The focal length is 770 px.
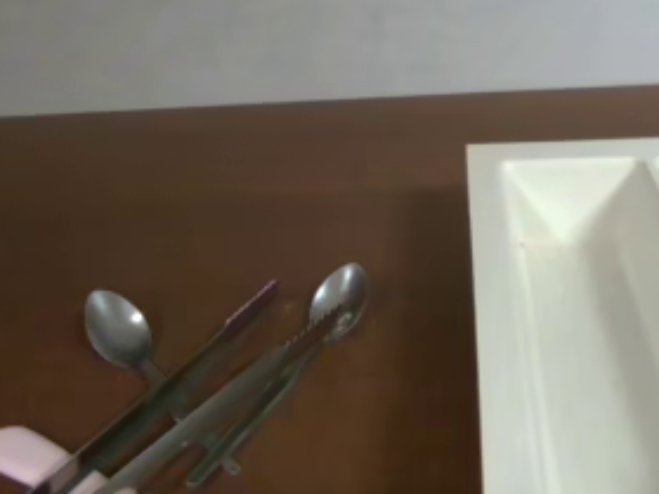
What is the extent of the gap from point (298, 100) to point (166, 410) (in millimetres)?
333

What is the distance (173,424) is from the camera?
341mm

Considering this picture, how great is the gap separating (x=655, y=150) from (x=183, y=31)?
0.37m

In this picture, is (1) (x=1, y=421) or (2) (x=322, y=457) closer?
(2) (x=322, y=457)

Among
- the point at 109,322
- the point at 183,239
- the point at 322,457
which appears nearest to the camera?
the point at 322,457

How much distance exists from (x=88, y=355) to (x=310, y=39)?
0.31m

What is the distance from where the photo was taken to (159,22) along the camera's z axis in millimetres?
596

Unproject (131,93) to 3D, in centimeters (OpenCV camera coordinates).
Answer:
(-16.4, -12.8, 63.2)

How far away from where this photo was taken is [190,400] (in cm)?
35.0

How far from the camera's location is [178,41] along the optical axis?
1.971ft

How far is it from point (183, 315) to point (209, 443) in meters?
0.09

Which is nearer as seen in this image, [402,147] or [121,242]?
[121,242]

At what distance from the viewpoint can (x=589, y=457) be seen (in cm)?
30.0

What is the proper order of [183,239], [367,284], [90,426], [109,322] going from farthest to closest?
[183,239], [367,284], [109,322], [90,426]

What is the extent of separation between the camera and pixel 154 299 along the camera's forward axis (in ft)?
1.36

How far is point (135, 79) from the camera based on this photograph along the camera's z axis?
624mm

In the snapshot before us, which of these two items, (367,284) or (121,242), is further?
(121,242)

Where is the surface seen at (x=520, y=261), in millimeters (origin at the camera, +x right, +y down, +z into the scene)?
(101, 7, 407)

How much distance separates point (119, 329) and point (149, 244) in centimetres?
10.3

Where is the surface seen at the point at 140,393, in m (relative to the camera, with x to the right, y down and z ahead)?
(-0.087, 0.067, 0.357)

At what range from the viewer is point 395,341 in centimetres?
36.6

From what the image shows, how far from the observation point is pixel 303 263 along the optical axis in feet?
1.40

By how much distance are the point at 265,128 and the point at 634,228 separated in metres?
0.29
